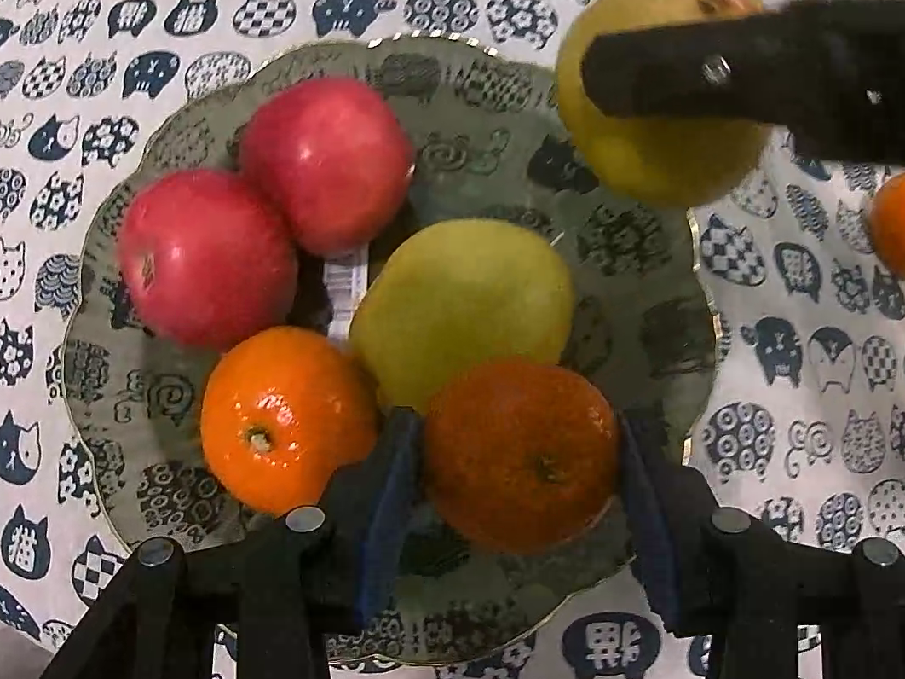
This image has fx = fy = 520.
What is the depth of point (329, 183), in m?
0.17
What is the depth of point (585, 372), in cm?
21.3
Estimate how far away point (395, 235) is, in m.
0.23
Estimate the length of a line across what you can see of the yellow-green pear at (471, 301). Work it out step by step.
Physical size ~ 7.9 cm
Opposite edges: (351, 347), (567, 266)
Size in the image = sqrt((567 - 351)**2 + (347 - 266)**2) = 231 px
